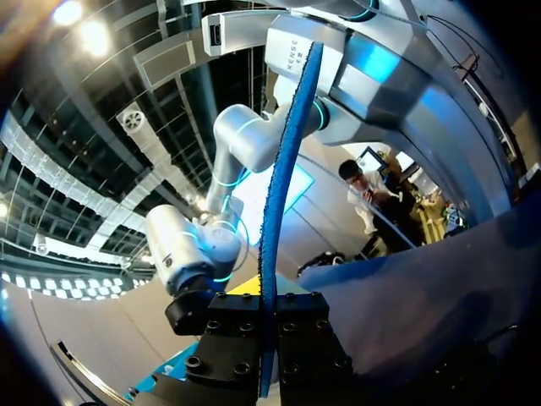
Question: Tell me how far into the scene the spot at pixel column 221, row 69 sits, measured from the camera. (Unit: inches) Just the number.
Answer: 143.3

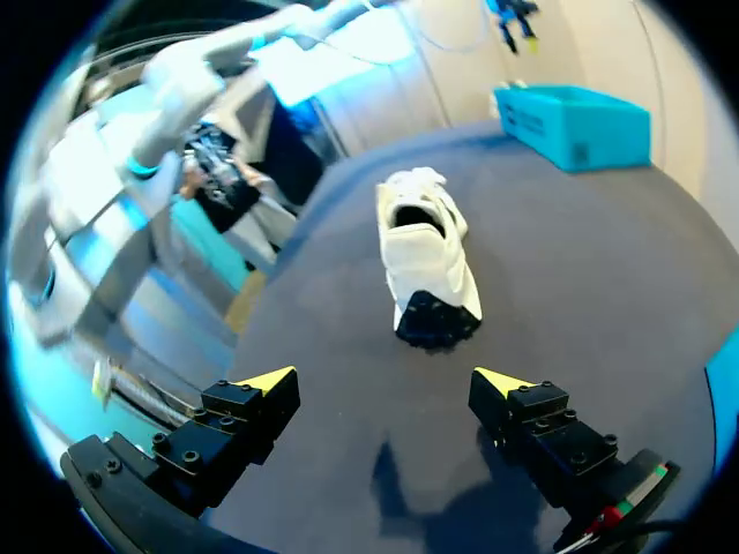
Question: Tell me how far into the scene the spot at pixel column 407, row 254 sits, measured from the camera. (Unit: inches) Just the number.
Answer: 6.8

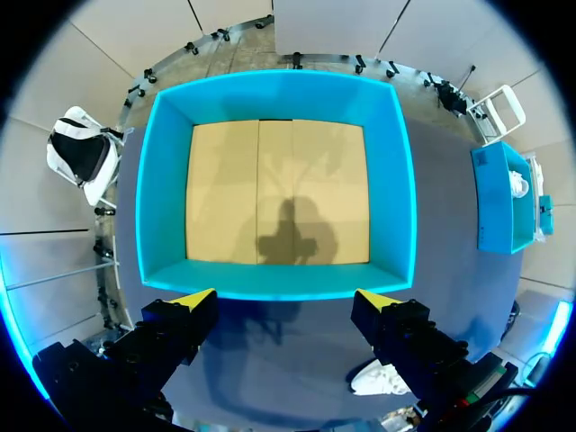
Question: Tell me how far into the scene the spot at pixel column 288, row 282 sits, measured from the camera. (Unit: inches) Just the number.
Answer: 9.7

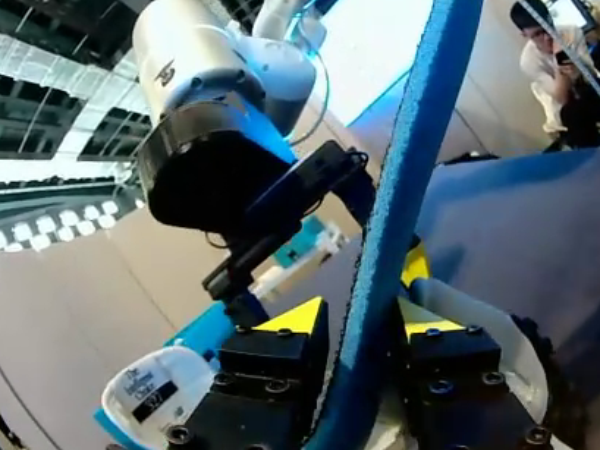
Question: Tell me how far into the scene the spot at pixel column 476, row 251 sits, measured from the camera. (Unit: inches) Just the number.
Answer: 13.3

